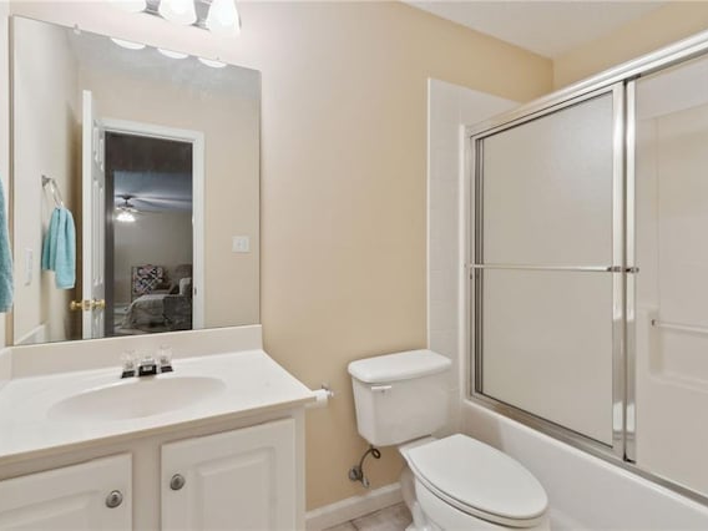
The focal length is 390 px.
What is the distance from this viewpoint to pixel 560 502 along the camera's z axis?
1583mm

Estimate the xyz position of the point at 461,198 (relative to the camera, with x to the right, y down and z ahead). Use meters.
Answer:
(0.56, -0.35, 2.04)

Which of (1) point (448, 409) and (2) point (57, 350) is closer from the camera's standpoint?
(2) point (57, 350)

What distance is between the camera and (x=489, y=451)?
4.91 feet

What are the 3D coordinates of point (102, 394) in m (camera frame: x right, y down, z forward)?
(-0.73, 0.37, 1.13)

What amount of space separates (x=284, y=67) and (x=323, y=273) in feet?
2.79

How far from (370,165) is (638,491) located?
5.22 ft

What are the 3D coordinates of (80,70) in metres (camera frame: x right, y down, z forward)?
(-0.90, -0.64, 1.28)

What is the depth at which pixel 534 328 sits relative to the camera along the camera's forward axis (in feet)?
6.10

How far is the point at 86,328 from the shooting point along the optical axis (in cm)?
128

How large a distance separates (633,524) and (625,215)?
109 centimetres

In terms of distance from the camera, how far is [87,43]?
1.27m

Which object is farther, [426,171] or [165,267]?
[426,171]

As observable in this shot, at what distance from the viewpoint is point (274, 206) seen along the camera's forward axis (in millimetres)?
1560

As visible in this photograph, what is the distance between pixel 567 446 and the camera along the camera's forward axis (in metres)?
1.59

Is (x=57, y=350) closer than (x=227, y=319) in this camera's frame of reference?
Yes

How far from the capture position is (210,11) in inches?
54.4

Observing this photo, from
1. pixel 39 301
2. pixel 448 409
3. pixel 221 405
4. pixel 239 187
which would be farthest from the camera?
pixel 448 409

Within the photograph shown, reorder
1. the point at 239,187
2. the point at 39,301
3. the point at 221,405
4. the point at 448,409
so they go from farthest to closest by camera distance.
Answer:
1. the point at 448,409
2. the point at 239,187
3. the point at 39,301
4. the point at 221,405

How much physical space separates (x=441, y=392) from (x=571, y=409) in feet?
1.83

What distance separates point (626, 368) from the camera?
1.49 metres

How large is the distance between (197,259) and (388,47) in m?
1.29

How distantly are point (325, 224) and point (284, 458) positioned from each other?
3.08 ft
